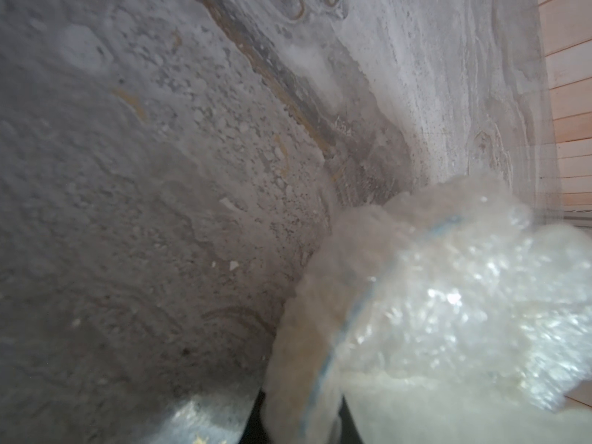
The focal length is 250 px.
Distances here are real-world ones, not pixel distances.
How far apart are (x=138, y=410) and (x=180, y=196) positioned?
0.065 metres

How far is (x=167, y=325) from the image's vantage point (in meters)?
0.082

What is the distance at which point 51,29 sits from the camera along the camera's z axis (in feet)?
0.206

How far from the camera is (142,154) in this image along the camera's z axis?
0.247 ft

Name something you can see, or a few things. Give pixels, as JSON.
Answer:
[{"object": "plastic bag", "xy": [361, 304]}]

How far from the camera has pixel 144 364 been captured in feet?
0.260

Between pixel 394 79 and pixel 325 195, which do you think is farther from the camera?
pixel 394 79

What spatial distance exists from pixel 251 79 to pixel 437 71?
5.76 inches

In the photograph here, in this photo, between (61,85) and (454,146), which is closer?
(61,85)

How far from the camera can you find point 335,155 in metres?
0.121

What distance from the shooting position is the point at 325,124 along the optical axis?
116mm

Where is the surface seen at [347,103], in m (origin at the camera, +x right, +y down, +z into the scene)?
(0.026, -0.055, 0.123)

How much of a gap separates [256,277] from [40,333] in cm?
6.1

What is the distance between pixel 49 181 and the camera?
0.064m

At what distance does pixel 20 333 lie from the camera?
0.206 feet

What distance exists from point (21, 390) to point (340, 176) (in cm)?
12.5

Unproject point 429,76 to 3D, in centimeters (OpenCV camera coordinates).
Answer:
(8.9, -9.1, 16.6)
